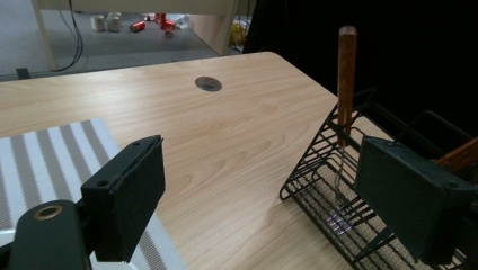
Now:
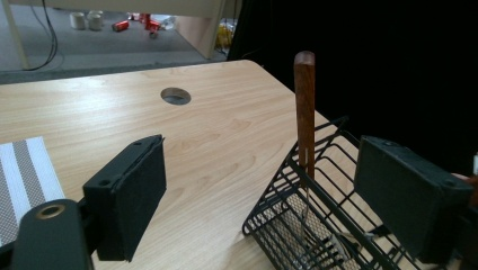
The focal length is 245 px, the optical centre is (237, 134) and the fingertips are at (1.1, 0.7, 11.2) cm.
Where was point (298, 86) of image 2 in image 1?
[341, 53]
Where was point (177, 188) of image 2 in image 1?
[219, 161]
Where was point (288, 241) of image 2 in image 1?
[328, 198]
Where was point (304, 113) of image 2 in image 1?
[346, 76]
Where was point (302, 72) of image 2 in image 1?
[346, 41]
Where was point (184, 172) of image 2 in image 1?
[223, 148]
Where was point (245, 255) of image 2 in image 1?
[283, 216]
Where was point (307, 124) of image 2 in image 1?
[347, 86]
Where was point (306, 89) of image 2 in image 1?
[349, 55]
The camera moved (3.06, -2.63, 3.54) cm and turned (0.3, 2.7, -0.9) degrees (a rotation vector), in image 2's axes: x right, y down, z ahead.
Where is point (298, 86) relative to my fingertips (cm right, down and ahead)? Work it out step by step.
Match in image 1: (341, 53)
Lens distortion: small
Without the rotation = (341, 53) rotated by (-0.3, -2.7, 0.9) degrees = (329, 57)
Disparity in x = 329 - 298 = 31 px
Pixels from centre = 329 - 237 = 92 px
Depth = (focal length * move right - pixels from centre * move ahead) / disparity = (245 * 3.06 - 92 * 3.54) / 31 = (749.7 - 325.68) / 31 = 424.02 / 31 = 13.7 cm
Right of the camera = (x - centre x) * depth / focal length = (298 - 237) * 13.7 / 245 = 3.4 cm
Down from the camera = (y - centre y) * depth / focal length = (86 - 134) * 13.7 / 245 = -2.7 cm
From the fingertips = (right, down, depth) - fingertips = (3.4, -2.7, 13.7) - (1.1, 0.7, 11.2) = (2.3, -3.4, 2.5) cm
If I closed now, would that point be between the fingertips? no
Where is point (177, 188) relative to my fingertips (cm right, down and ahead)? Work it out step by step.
Match in image 1: (219, 161)
Lens distortion: small
Without the rotation = (219, 161) rotated by (-0.3, -2.7, 0.9) degrees = (207, 162)
Disparity in x = 207 - 177 = 30 px
Pixels from centre = 207 - 237 = -30 px
Depth = (focal length * move right - pixels from centre * move ahead) / disparity = (245 * 3.06 - (-30) * 3.54) / 30 = (749.7 - (-106.2)) / 30 = 855.9 / 30 = 28.5 cm
Right of the camera = (x - centre x) * depth / focal length = (177 - 237) * 28.5 / 245 = -7.0 cm
Down from the camera = (y - centre y) * depth / focal length = (188 - 134) * 28.5 / 245 = 6.3 cm
From the fingertips = (right, down, depth) - fingertips = (-7.0, 6.3, 28.5) - (1.1, 0.7, 11.2) = (-8.1, 5.6, 17.3) cm
If I closed now, would that point be between the fingertips? no
